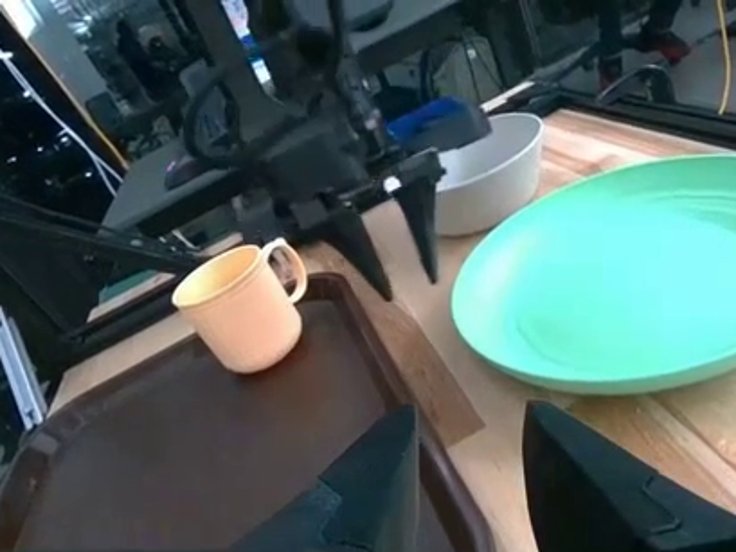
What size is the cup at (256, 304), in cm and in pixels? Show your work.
Actual size ≈ 11.1 cm
Edge pixels: (218, 257), (292, 348)
Size in the image = sqrt((292 - 218)^2 + (348 - 257)^2) = 117 px
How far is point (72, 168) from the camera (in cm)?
354.1
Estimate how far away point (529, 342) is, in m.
0.40
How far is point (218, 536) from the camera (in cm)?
38.2
